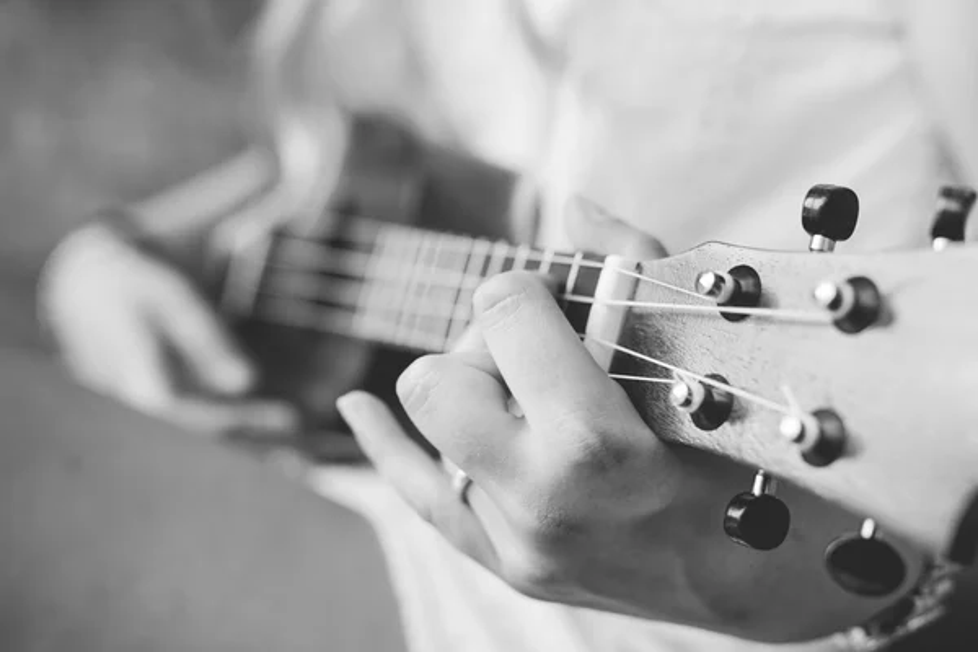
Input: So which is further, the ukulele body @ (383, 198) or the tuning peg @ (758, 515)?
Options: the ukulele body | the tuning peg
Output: the ukulele body
